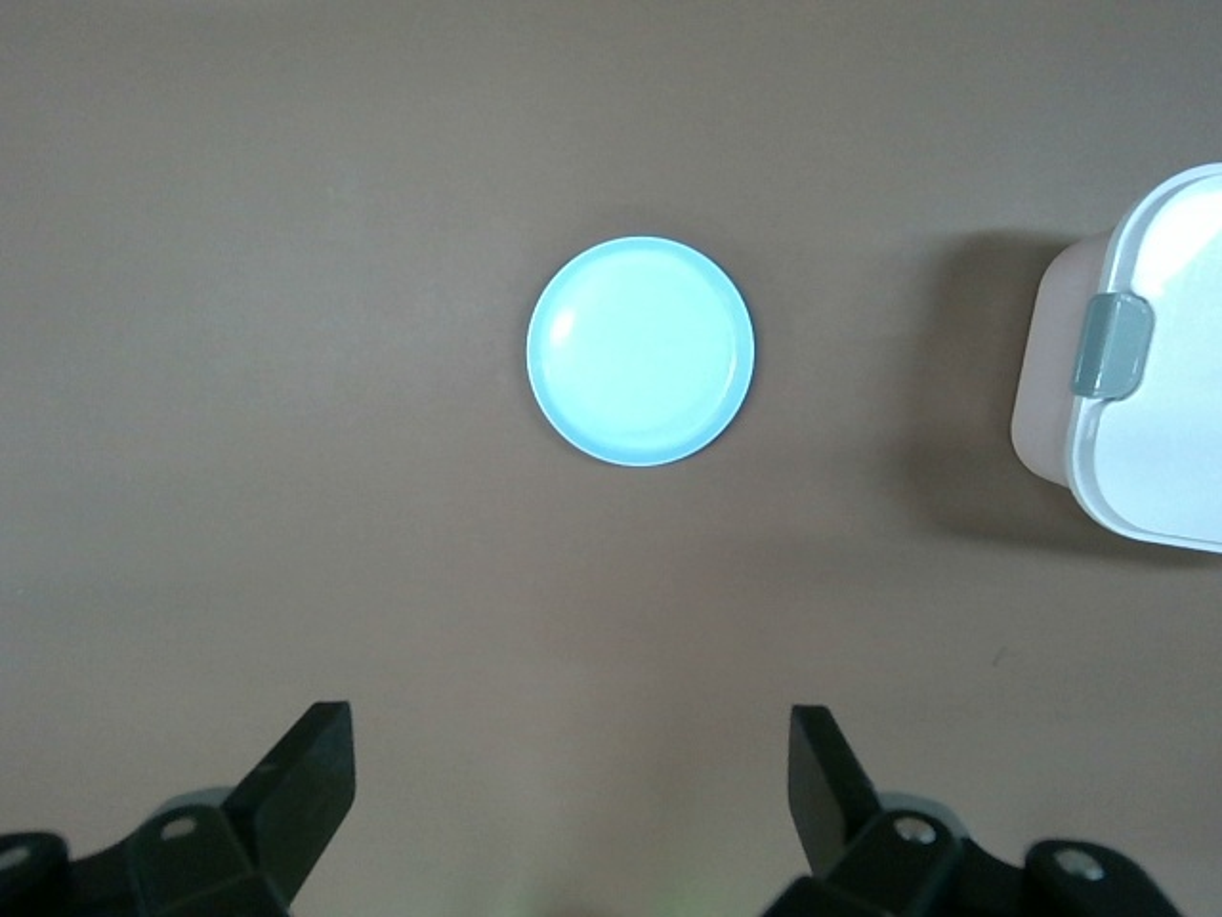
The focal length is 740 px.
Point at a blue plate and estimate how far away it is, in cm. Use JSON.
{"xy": [640, 352], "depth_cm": 61.8}
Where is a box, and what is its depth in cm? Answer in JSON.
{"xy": [1146, 381], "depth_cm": 46.3}
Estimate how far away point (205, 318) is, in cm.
63.2
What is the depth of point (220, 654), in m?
0.67
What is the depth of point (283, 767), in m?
0.12
